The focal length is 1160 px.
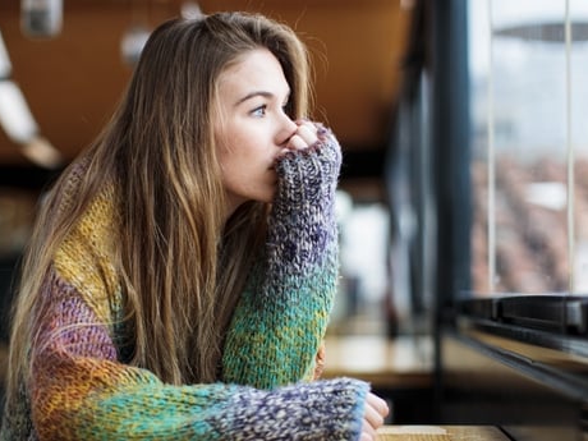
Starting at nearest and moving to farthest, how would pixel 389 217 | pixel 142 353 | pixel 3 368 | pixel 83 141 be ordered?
pixel 142 353
pixel 3 368
pixel 83 141
pixel 389 217

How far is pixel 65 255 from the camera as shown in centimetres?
128

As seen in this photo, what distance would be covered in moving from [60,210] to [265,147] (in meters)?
0.27

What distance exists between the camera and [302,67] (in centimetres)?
159

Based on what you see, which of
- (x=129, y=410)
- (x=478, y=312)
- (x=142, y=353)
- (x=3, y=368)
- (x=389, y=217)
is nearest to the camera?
(x=129, y=410)

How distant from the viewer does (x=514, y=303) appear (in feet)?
6.61

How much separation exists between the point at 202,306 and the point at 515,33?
146 cm

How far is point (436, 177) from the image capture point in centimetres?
476

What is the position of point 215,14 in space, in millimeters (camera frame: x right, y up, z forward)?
(-106, 277, 1557)

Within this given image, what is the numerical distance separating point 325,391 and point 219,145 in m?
0.41

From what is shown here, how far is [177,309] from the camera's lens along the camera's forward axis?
1400mm

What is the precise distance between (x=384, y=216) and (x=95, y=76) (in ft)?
25.1

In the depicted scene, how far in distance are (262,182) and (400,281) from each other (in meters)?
10.9

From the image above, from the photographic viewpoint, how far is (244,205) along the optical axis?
1.59 meters

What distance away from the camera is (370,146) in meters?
14.3

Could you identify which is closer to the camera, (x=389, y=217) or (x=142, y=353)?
(x=142, y=353)

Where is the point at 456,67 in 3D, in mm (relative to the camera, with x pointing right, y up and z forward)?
(659, 621, 4709)

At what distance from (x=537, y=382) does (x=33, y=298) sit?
2.08ft

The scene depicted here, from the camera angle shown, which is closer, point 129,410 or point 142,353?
point 129,410

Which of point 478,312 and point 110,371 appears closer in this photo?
point 110,371

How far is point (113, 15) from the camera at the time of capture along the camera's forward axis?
8.85 metres

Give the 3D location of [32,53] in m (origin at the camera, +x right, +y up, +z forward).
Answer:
(-2.21, 1.42, 9.74)

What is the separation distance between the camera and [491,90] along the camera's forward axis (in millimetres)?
3325
